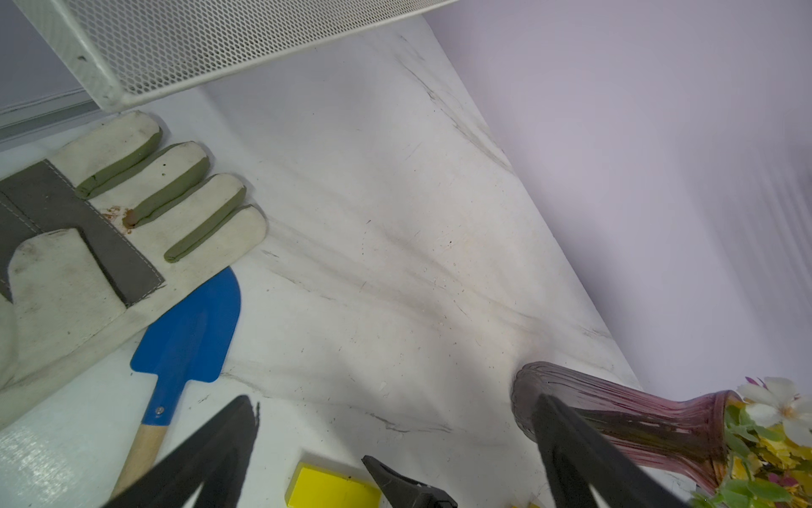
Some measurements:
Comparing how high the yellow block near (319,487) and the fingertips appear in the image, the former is lower.
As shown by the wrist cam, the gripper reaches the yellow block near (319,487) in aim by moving down.
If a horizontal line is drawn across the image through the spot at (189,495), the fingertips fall above it.
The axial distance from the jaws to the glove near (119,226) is 6.1 inches.
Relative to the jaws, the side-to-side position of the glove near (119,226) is 9.0 inches left.
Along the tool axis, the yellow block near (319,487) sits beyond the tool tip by 3.3 inches.
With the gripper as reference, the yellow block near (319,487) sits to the left.
